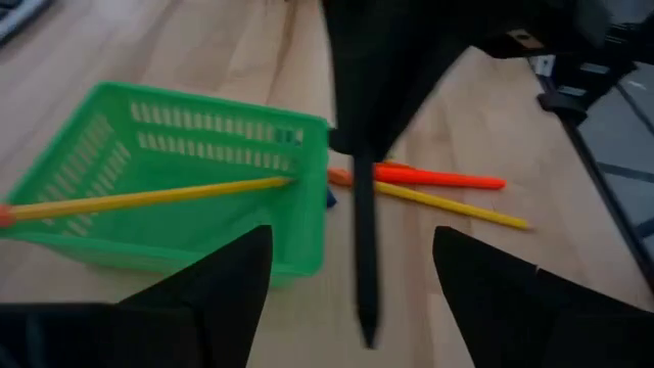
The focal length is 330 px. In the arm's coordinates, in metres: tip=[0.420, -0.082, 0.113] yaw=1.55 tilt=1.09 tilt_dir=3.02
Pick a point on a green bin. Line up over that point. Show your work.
Green bin: pixel (194, 222)
Where the gripper would land: (356, 250)
Error right in the image ~ -0.083 m
Error up in the image ~ 0.072 m
Image right, in the arm's axes = (cos(yaw), sin(yaw)) = (cos(1.55), sin(1.55)) = (0.021, 1.000)
Image up, in the arm's axes = (-sin(yaw), cos(yaw)) = (-1.000, 0.021)
Move = error right * image right + error up * image up = -0.083 * (0.021, 1.000) + 0.072 * (-1.000, 0.021) = (-0.074, -0.081) m
New position = tip + move = (0.420, -0.082) + (-0.074, -0.081) = (0.346, -0.163) m
Distance to move = sqrt((-0.074)**2 + (-0.081)**2) = 0.110 m
Lined up already (within 0.02 m)? 0.110 >= 0.02, so no
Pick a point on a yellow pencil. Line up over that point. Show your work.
Yellow pencil: pixel (461, 208)
Where the gripper would land: (356, 250)
Error right in the image ~ 0.120 m
Error up in the image ~ 0.111 m
Image right, in the arm's axes = (cos(yaw), sin(yaw)) = (cos(1.55), sin(1.55)) = (0.021, 1.000)
Image up, in the arm's axes = (-sin(yaw), cos(yaw)) = (-1.000, 0.021)
Move = error right * image right + error up * image up = 0.120 * (0.021, 1.000) + 0.111 * (-1.000, 0.021) = (-0.108, 0.122) m
New position = tip + move = (0.420, -0.082) + (-0.108, 0.122) = (0.312, 0.040) m
Distance to move = sqrt((-0.108)**2 + 0.122**2) = 0.163 m
Lined up already (within 0.02 m)? 0.163 >= 0.02, so no
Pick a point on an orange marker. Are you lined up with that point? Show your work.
Orange marker: pixel (439, 179)
Where the gripper would land: (356, 250)
Error right in the image ~ 0.105 m
Error up in the image ~ 0.137 m
Image right, in the arm's axes = (cos(yaw), sin(yaw)) = (cos(1.55), sin(1.55)) = (0.021, 1.000)
Image up, in the arm's axes = (-sin(yaw), cos(yaw)) = (-1.000, 0.021)
Move = error right * image right + error up * image up = 0.105 * (0.021, 1.000) + 0.137 * (-1.000, 0.021) = (-0.135, 0.108) m
New position = tip + move = (0.420, -0.082) + (-0.135, 0.108) = (0.285, 0.026) m
Distance to move = sqrt((-0.135)**2 + 0.108**2) = 0.173 m
Lined up (within 0.02 m)? 0.173 >= 0.02, so no
